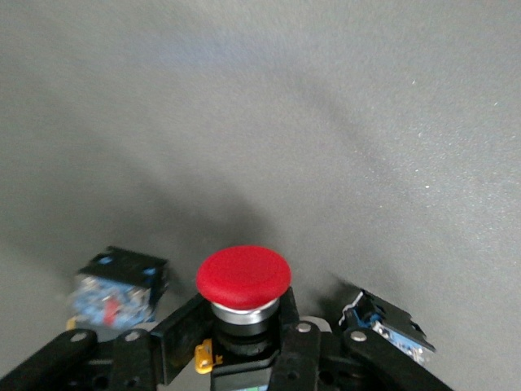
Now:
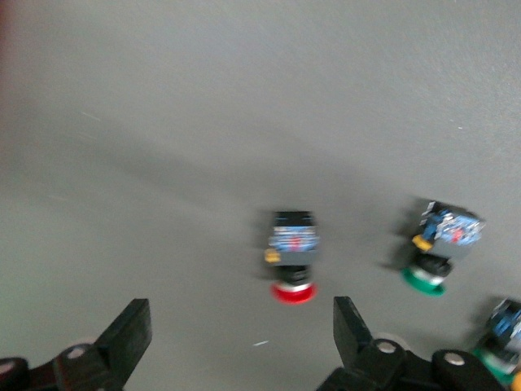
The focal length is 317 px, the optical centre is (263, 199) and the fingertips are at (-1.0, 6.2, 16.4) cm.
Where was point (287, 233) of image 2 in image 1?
[104, 291]
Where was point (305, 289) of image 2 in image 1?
out of view
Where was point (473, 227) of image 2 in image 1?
[413, 355]
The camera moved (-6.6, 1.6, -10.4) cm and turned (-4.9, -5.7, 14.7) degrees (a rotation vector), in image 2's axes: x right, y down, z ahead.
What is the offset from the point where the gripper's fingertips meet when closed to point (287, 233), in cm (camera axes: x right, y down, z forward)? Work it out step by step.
Same point in image 1: (104, 291)
Lens distortion: small
Corrected for the turn = (104, 291) rotated by (4.9, 5.7, -14.7) degrees = (168, 290)
Parallax in x = 168 − 287 = -119 px
Pixels from centre = 168 − 263 = -95 px
Depth = (focal length × move right − pixels from centre × move ahead) ÷ parallax = (317 × (-6.6) − (-95) × (-10.4)) ÷ (-119) = (-2092.2 − 988) ÷ (-119) = -3080.2 ÷ (-119) = 25.9 cm
Right of the camera = (x − centre x) × depth ÷ focal length = (287 − 263) × 25.9 ÷ 317 = 2.0 cm
Down from the camera = (y − centre y) × depth ÷ focal length = (233 − 199) × 25.9 ÷ 317 = 2.8 cm
Offset = (right, down, depth) − fingertips = (2.0, 2.8, 25.9) − (-1.0, 6.2, 16.4) = (3.0, -3.4, 9.5) cm
Between the fingers? no
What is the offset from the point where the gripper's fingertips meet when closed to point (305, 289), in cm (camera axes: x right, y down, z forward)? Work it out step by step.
Same point in image 1: out of view, so can't triangulate
Depth by eye ≈ 27.6 cm
Right of the camera = (x − centre x) × depth ÷ focal length = (305 − 263) × 27.6 ÷ 317 = 3.7 cm
Down from the camera = (y − centre y) × depth ÷ focal length = (289 − 199) × 27.6 ÷ 317 = 7.8 cm
Offset = (right, down, depth) − fingertips = (3.7, 7.8, 27.6) − (-1.0, 6.2, 16.4) = (4.7, 1.6, 11.2) cm
Between the fingers? no
